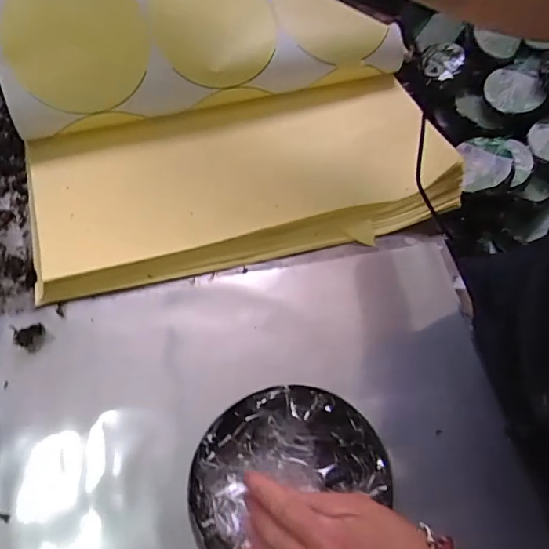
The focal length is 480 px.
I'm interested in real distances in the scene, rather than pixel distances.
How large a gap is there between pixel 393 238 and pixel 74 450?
0.413m

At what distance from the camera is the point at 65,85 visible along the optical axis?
61.4 centimetres

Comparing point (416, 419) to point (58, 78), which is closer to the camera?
point (416, 419)

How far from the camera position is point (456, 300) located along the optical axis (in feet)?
1.825

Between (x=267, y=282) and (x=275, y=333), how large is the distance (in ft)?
0.195

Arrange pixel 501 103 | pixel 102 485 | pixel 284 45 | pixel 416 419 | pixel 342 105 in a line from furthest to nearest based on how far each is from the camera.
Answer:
pixel 501 103
pixel 342 105
pixel 284 45
pixel 416 419
pixel 102 485

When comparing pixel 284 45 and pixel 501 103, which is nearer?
pixel 284 45

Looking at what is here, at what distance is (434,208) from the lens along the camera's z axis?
0.588 meters

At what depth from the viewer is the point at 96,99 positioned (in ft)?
2.104

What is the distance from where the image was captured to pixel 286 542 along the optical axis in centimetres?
34.1

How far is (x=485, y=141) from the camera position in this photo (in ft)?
4.320

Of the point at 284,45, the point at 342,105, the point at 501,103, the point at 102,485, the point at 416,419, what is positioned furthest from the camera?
the point at 501,103

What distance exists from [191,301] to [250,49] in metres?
0.392

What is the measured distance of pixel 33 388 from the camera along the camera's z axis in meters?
0.460

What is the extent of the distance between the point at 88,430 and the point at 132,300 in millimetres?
135

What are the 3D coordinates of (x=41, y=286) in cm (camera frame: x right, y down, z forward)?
(-23.8, 1.2, 48.8)

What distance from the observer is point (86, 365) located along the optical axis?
473 mm

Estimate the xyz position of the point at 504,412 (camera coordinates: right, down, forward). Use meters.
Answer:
(0.231, 0.139, 0.480)

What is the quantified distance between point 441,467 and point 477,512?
4.9 centimetres

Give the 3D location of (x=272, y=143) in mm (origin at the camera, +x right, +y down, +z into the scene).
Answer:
(-3, -170, 619)

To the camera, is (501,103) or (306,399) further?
(501,103)

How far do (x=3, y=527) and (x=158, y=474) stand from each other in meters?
0.131

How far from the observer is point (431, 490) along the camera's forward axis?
1.517 ft
